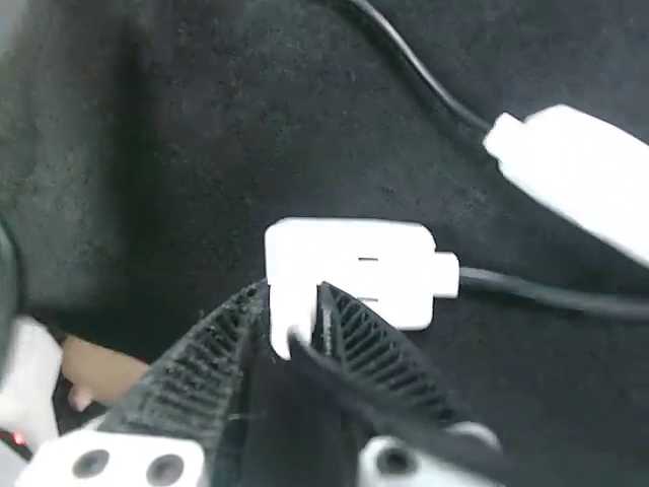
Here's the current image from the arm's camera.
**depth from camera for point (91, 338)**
I'd say 16.7 cm.

